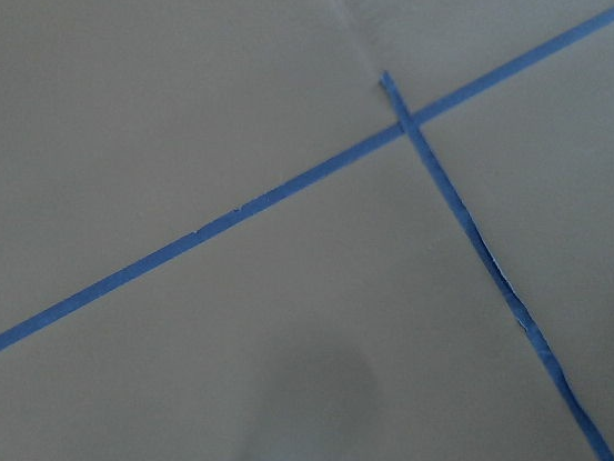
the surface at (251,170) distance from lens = 35 centimeters
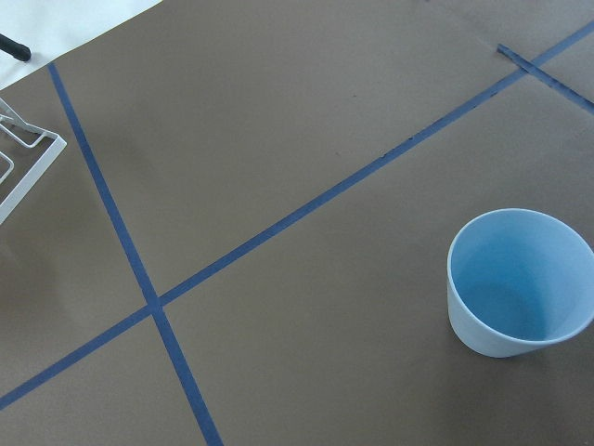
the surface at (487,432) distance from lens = 26 centimeters
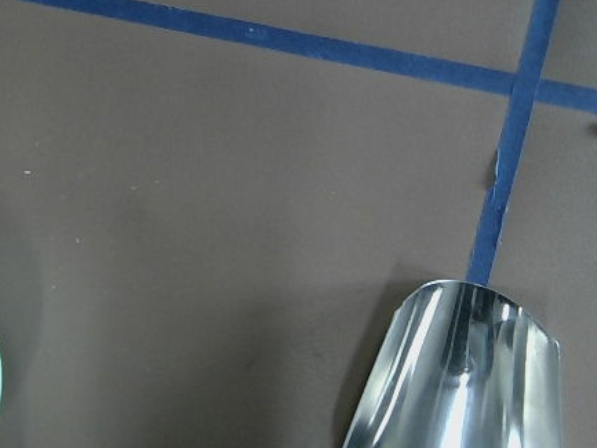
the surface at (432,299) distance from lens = 28 centimeters
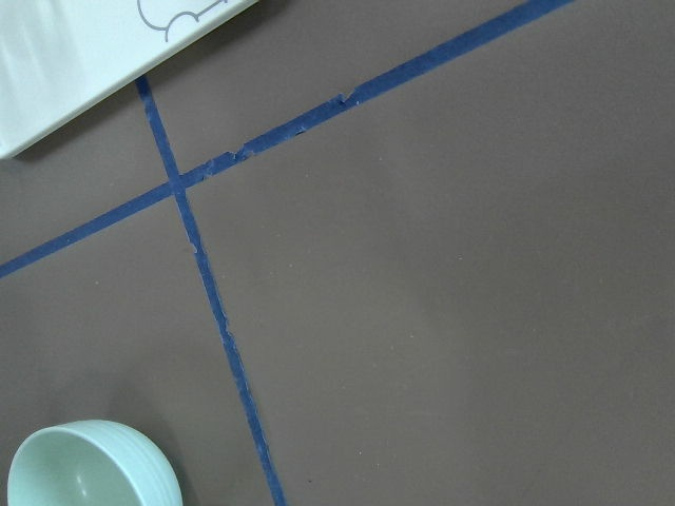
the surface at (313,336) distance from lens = 30 centimeters
